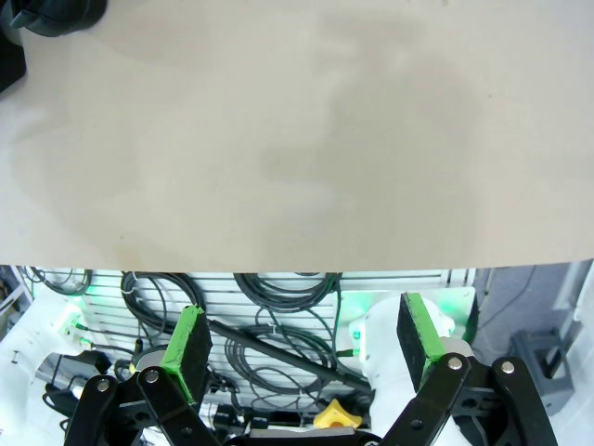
Query: How much further away from here is the surface at x=470, y=179 than the surface at x=356, y=17? (in m)
Result: 0.05m.
Query: Which object lies further away from the lens, the surface at x=313, y=373 or the surface at x=326, y=85?
Result: The surface at x=313, y=373.
Query: How far into the scene is the surface at x=554, y=273, counting from the camera? (in m)
Result: 1.29m.
Query: Who is nearer to the camera, the surface at x=521, y=336 or the surface at x=238, y=394?
Result: The surface at x=238, y=394.
Query: Work out how far the surface at x=554, y=273 is from the surface at x=313, y=373. (in m)
Result: 1.39m.
